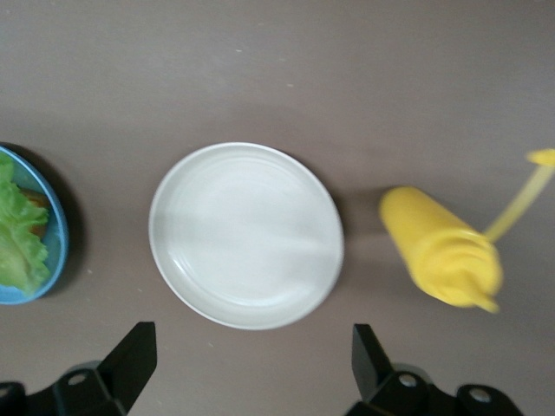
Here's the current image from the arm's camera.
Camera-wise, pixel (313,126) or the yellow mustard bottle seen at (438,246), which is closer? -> the yellow mustard bottle seen at (438,246)
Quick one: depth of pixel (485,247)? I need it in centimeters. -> 18.5 cm
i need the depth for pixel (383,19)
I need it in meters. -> 0.289 m
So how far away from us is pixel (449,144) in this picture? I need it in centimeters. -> 30.6 cm
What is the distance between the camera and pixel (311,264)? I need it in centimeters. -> 34.6 cm
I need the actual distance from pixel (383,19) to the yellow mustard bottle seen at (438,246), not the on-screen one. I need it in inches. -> 8.3 in
